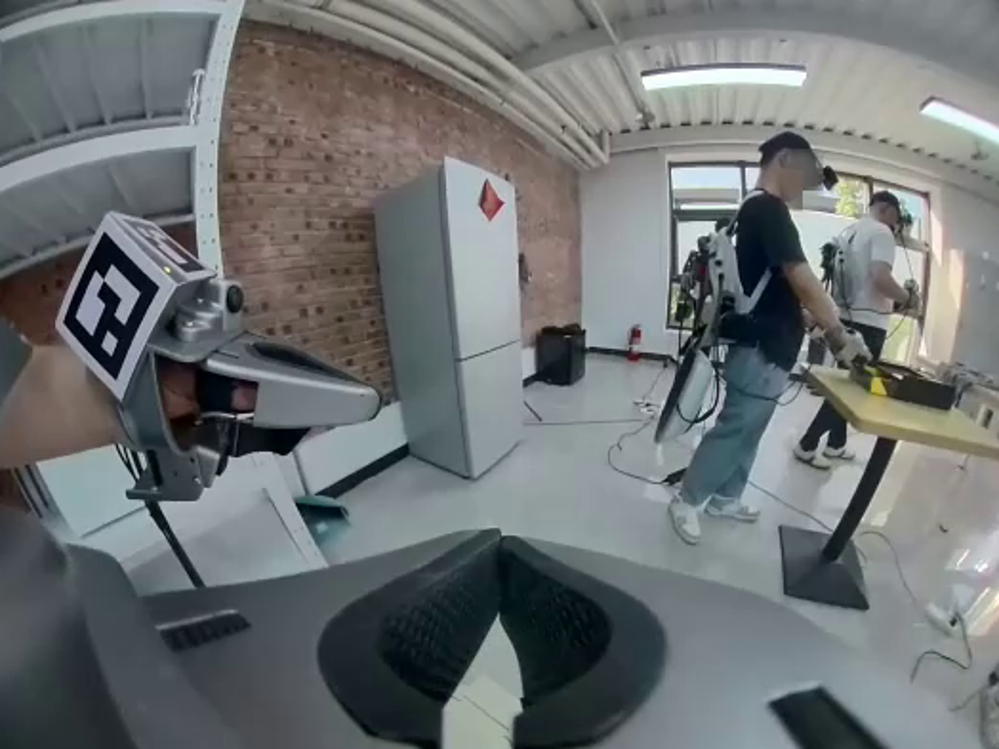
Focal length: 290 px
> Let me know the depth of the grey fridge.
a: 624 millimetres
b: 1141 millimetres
b
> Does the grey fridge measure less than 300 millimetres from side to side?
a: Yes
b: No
b
